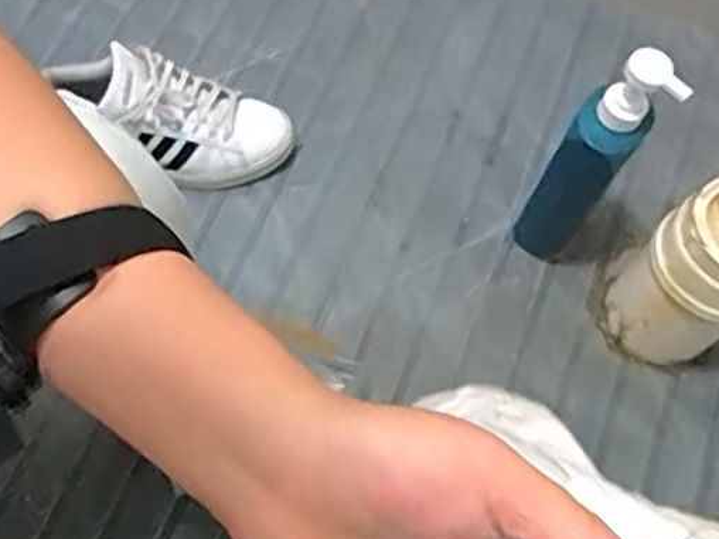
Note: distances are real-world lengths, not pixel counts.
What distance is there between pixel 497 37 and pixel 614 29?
5.14 inches

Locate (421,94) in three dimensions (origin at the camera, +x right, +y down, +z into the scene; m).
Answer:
(0.067, -0.194, 0.962)

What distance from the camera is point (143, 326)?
0.889 ft

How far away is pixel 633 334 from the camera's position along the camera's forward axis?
822 mm

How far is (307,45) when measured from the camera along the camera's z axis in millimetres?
986

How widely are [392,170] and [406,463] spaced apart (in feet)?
2.29

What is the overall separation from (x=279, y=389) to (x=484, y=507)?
7.0 centimetres

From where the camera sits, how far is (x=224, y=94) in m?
0.86

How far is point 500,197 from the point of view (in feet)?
2.99

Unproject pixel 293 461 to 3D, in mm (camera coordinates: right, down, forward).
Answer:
(-20, 57, 250)

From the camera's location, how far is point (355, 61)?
0.98m

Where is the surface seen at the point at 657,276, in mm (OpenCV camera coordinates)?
(262, 7, 769)

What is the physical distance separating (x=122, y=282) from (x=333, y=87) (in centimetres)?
70.5

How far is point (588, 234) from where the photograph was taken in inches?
37.26

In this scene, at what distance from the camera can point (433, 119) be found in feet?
3.12

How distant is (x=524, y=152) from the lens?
931 mm

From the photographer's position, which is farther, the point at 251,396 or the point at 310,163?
the point at 310,163

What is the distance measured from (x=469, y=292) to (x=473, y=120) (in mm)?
201

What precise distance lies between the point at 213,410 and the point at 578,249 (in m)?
0.69
